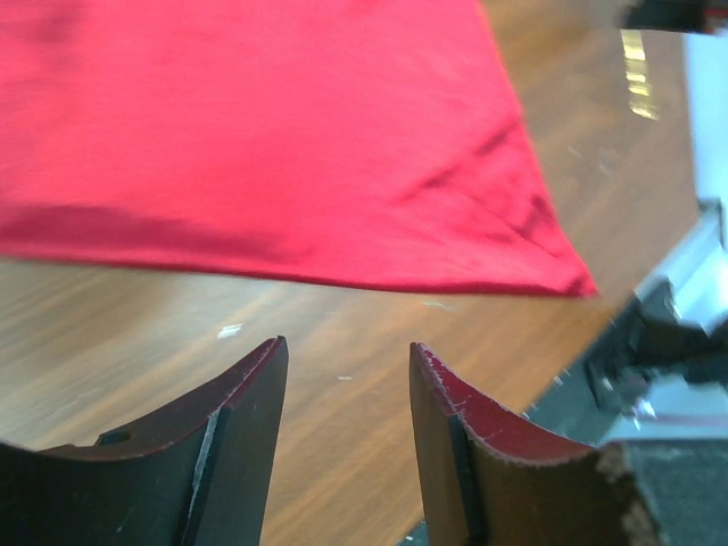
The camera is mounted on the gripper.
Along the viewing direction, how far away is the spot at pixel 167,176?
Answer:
22.4 cm
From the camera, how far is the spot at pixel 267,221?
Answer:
25.6 cm
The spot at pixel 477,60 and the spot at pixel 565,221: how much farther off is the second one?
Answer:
9.4 cm
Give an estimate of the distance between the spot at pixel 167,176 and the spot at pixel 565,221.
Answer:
36.1 cm
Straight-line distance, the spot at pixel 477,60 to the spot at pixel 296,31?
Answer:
15.2 cm
